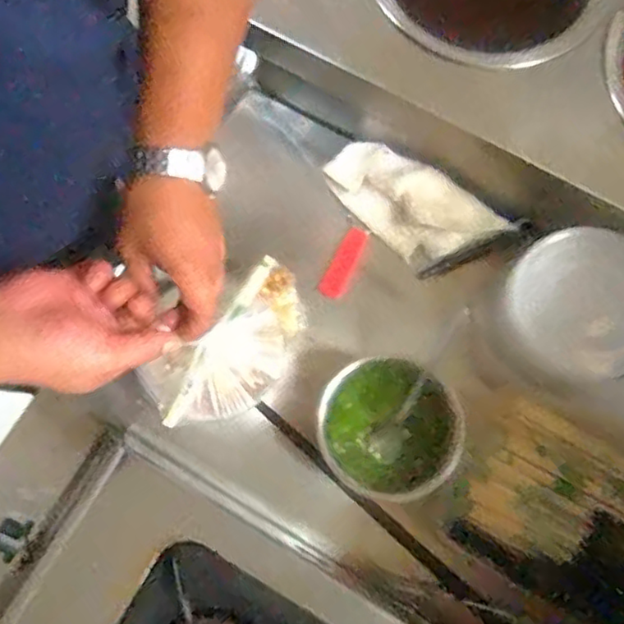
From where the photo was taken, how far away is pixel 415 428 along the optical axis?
2.034 feet

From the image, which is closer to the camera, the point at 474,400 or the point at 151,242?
the point at 151,242

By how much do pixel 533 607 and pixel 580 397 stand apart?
0.652ft

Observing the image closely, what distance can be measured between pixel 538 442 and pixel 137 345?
15.41 inches

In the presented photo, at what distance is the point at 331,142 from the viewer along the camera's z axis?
733 millimetres

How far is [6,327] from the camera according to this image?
0.395 metres

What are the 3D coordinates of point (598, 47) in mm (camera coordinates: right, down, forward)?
(274, -254, 606)

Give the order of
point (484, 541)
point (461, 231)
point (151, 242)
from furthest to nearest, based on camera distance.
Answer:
point (461, 231), point (484, 541), point (151, 242)

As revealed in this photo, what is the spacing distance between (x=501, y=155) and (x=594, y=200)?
0.096 meters

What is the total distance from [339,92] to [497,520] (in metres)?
0.463

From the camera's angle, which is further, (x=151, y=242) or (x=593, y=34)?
(x=593, y=34)

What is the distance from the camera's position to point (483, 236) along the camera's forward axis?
685 mm

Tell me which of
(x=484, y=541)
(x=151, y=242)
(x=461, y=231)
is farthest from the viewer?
(x=461, y=231)

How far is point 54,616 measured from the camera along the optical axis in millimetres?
579

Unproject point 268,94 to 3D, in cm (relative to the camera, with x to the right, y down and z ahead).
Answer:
(-5.1, -25.9, 75.3)

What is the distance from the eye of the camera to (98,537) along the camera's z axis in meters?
0.633

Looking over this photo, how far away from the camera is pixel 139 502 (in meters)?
0.648

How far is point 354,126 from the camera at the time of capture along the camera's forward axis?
0.723m

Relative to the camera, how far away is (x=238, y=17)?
42.9 cm

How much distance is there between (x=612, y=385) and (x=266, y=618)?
15.12 inches

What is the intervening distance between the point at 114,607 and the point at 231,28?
52.5 cm

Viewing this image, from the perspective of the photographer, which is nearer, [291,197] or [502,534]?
[502,534]

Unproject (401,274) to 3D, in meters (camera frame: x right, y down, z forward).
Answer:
(0.100, -0.041, 0.702)
